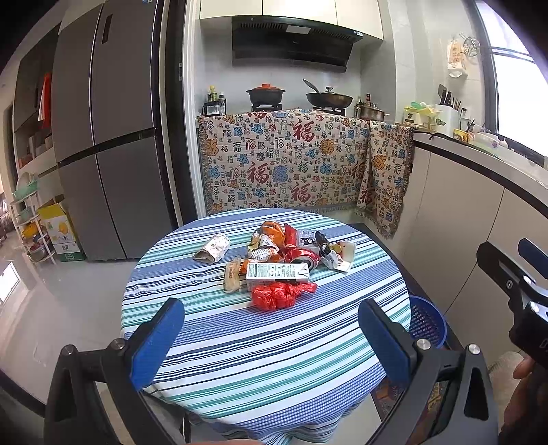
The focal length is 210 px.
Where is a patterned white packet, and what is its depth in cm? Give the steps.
Position in the image: (213, 248)
Edge pixels: (202, 262), (228, 237)
Apparent span = √((228 - 202)² + (262 - 237)²) = 36 px
True span ≈ 8.6 cm
Depth = focal length · true span / apparent span = 210 · 8.6 / 36 = 50.2 cm
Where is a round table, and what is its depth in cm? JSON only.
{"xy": [212, 346], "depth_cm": 29.4}
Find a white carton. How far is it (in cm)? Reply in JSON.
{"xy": [277, 273], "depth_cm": 37.8}
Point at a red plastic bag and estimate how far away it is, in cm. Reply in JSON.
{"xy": [279, 294], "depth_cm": 35.3}
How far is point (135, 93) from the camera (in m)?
0.702
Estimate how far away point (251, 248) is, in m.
0.467
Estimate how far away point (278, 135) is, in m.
0.982
